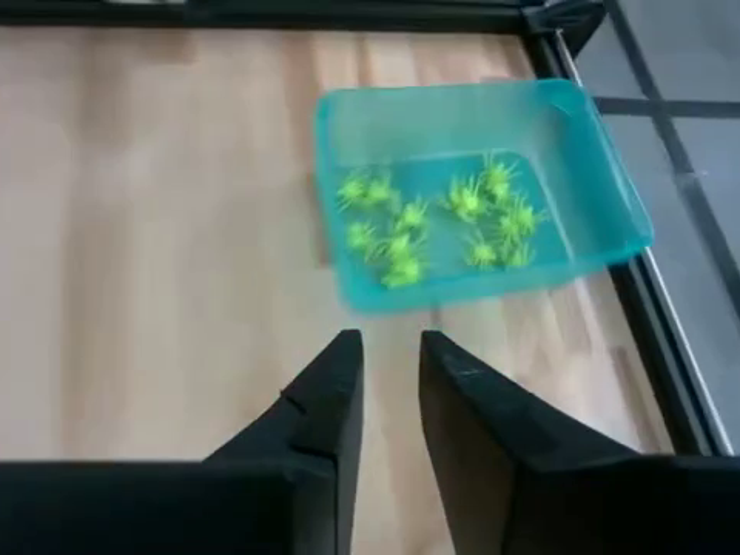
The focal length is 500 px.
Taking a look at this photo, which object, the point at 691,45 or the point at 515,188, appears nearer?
the point at 515,188

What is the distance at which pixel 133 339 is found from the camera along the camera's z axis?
273 millimetres

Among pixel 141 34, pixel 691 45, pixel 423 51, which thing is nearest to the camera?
pixel 141 34

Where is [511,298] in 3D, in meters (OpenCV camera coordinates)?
(0.092, 0.014, 0.332)

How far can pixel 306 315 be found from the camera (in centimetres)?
29.9

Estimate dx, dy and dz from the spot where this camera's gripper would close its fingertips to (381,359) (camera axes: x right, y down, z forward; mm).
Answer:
(0, 31, 189)

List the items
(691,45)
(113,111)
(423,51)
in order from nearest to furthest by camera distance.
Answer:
(113,111)
(423,51)
(691,45)

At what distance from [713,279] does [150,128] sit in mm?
1604

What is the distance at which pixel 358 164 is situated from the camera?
34.3 cm

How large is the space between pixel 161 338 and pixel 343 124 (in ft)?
0.540

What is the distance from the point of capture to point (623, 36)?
1.743 meters

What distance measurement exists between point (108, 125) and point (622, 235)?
329 millimetres

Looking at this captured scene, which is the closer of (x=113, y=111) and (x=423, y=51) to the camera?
(x=113, y=111)

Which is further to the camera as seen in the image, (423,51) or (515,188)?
(423,51)

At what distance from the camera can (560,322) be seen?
1.090 feet

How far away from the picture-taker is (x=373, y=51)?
39.0 cm

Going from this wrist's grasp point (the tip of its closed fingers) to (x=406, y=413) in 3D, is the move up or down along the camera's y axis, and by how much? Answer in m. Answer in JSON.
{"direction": "down", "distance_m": 0.060}

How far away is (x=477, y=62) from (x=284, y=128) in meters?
0.173

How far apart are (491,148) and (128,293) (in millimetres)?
262

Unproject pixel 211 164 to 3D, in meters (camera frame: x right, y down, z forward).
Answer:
(-0.103, -0.074, 0.325)

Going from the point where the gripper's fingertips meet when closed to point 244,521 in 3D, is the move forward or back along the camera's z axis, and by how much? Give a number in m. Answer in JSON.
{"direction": "back", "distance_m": 0.075}

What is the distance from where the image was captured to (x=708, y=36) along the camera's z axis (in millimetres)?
1843

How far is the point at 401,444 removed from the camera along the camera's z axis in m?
0.282

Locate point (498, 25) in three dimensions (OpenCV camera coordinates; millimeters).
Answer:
(106, -208, 415)

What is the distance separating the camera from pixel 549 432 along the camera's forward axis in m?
0.066

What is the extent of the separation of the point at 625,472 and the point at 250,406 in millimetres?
251

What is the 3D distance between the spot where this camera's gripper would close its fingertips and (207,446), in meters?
0.191
